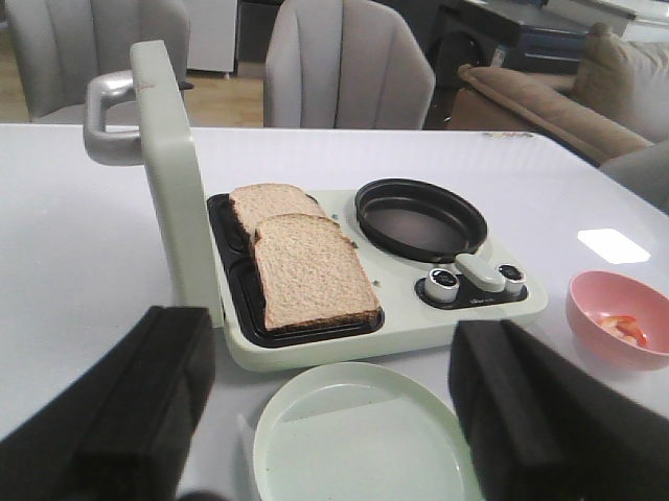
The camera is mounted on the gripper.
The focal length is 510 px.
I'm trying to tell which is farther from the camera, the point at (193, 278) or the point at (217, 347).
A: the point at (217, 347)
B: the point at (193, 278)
A: the point at (217, 347)
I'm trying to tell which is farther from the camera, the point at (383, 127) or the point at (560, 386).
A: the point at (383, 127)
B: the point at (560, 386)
A: the point at (383, 127)
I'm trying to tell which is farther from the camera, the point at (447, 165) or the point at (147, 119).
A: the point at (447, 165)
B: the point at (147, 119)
A: the point at (447, 165)
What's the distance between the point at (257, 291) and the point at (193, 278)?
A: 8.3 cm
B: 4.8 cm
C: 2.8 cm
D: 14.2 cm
D: 14.2 cm
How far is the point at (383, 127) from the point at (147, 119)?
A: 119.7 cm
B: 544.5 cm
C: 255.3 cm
A: 119.7 cm
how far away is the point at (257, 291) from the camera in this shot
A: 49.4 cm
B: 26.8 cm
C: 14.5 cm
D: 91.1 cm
A: 49.4 cm
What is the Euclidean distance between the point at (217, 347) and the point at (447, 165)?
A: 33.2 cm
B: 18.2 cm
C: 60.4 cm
C: 60.4 cm
